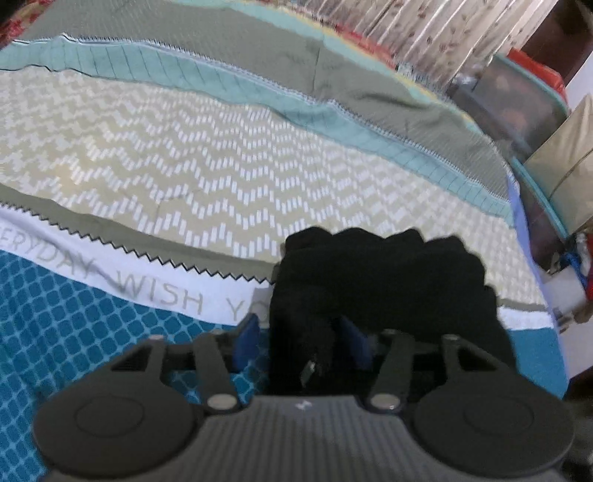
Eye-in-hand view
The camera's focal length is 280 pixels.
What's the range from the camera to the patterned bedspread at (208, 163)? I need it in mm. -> Roughly 244 millimeters from the viewpoint.
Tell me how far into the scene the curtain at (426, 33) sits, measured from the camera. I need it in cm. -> Approximately 86.6 centimeters.
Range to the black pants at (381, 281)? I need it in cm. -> Estimated at 16.9 centimeters.
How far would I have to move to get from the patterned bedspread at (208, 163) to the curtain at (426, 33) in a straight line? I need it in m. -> Roughly 1.298 meters in a straight line.
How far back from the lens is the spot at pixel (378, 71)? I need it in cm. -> The spot at pixel (378, 71) sits about 54.2 centimeters away.
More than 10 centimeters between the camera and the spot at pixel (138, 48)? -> yes
